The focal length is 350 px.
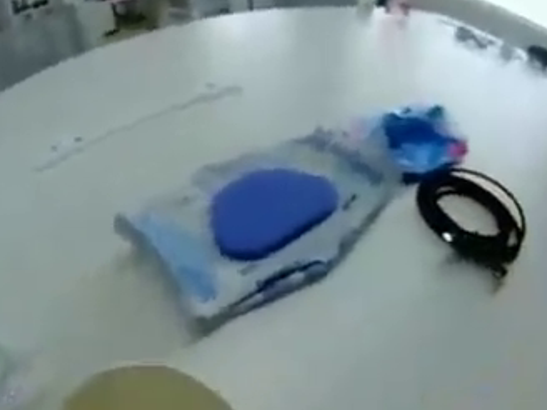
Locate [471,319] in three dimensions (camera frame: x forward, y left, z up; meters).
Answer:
(0.211, -0.141, -0.070)

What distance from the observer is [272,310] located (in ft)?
0.704

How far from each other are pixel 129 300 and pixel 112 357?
1.69 inches

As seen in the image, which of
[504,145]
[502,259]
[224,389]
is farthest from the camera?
[504,145]

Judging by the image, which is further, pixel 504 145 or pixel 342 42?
pixel 342 42

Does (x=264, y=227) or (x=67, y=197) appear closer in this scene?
(x=264, y=227)

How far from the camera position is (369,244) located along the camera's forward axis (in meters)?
0.261

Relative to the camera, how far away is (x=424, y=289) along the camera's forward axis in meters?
0.230

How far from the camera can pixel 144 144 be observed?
376mm

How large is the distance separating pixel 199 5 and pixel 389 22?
6.588 ft

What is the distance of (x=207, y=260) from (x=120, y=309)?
0.222ft

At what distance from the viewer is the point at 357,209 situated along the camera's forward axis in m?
0.280

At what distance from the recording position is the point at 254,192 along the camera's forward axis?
0.929 ft

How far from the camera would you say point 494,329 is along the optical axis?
20.5 cm

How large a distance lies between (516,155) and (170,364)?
1.567ft

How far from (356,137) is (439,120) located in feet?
0.405

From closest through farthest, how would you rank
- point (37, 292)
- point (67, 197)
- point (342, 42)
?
point (37, 292)
point (67, 197)
point (342, 42)

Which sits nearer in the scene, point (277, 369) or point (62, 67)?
point (277, 369)

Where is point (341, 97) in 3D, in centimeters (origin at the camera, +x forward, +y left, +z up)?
(46.9, -9.4, 15.1)

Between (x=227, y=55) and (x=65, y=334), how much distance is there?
0.570 metres

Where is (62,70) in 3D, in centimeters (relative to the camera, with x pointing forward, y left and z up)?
(70.9, 48.3, 36.0)

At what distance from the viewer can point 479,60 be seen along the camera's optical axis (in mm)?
805

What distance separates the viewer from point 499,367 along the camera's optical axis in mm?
182
